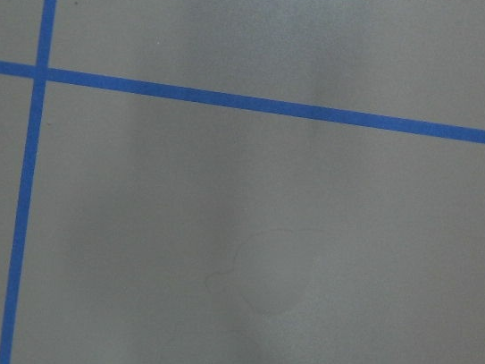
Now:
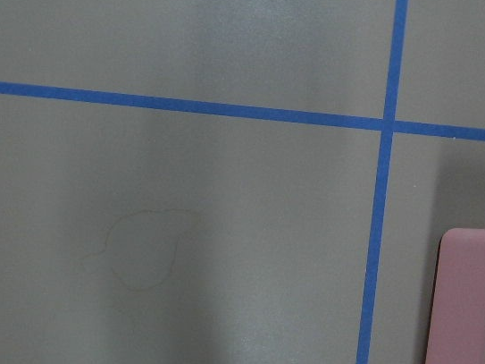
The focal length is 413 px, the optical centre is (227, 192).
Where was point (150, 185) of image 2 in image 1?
[284, 201]
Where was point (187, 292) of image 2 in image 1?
[318, 319]
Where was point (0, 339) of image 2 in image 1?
[112, 359]
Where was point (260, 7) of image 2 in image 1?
[421, 6]
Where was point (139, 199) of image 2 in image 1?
[272, 216]
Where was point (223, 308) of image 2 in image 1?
[358, 338]
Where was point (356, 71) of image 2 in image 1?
out of view
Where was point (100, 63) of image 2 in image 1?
[235, 63]
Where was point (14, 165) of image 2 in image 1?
[135, 171]
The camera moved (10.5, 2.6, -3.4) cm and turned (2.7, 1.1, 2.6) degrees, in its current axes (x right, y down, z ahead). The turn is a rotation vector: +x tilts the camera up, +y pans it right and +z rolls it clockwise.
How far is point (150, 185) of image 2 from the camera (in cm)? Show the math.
In image 1: (284, 201)
Lens distortion: small
Corrected for the turn = (284, 201) rotated by (-2.7, -1.1, -2.6) degrees = (277, 218)
Disparity in x = 277 - 150 = 127 px
Pixels from centre = 277 - 227 = 50 px
Depth = (focal length * move right - pixels from centre * move ahead) / disparity = (413 * 10.5 - 50 * (-3.4)) / 127 = (4336.5 - (-170)) / 127 = 4506.5 / 127 = 35.5 cm
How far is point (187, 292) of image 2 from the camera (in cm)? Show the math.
In image 1: (318, 319)
Lens distortion: small
Corrected for the turn = (318, 319) rotated by (-2.7, -1.1, -2.6) degrees = (317, 336)
Disparity in x = 317 - 187 = 130 px
Pixels from centre = 317 - 227 = 90 px
Depth = (focal length * move right - pixels from centre * move ahead) / disparity = (413 * 10.5 - 90 * (-3.4)) / 130 = (4336.5 - (-306)) / 130 = 4642.5 / 130 = 35.7 cm
